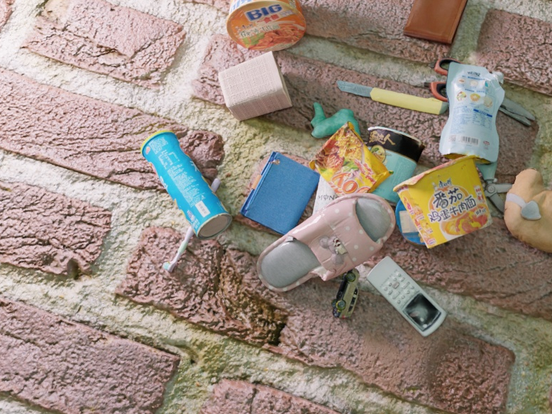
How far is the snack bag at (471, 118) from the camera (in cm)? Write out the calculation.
Opposite edges: (476, 66), (468, 155)
Real size ≈ 16.5 cm
Size in the image = √((476 − 468)² + (155 − 66)²) = 89 px
Focal length ≈ 650 px
Depth = focal length × real size / size in the image = 650 × 16.5 / 89 = 120.5 cm
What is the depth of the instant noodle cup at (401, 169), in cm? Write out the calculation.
Opposite edges: (394, 129), (394, 204)
Real size ≈ 13.3 cm
Size in the image = 204 − 129 = 75 px
Depth = focal length × real size / size in the image = 650 × 13.3 / 75 = 115.3 cm
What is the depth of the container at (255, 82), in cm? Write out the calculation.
Opposite edges: (224, 100), (283, 79)
Real size ≈ 11.8 cm
Size in the image = √((283 − 224)² + (100 − 79)²) = 63 px
Depth = focal length × real size / size in the image = 650 × 11.8 / 63 = 121.7 cm
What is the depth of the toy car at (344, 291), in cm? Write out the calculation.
Opposite edges: (356, 269), (337, 317)
Real size ≈ 9.0 cm
Size in the image = √((356 − 337)² + (317 − 269)²) = 52 px
Depth = focal length × real size / size in the image = 650 × 9.0 / 52 = 112.5 cm
